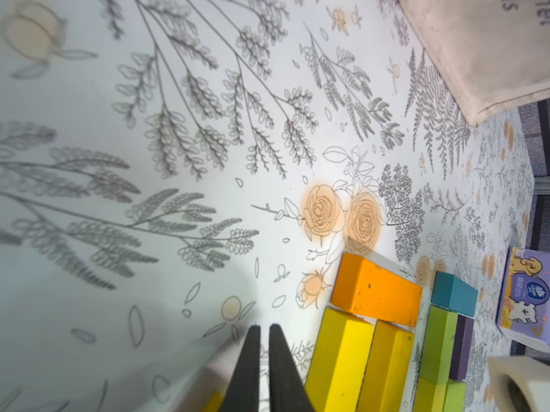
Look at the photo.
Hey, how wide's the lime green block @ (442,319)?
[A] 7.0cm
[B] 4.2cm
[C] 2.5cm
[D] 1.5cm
C

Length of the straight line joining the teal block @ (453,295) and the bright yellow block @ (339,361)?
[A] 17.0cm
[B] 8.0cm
A

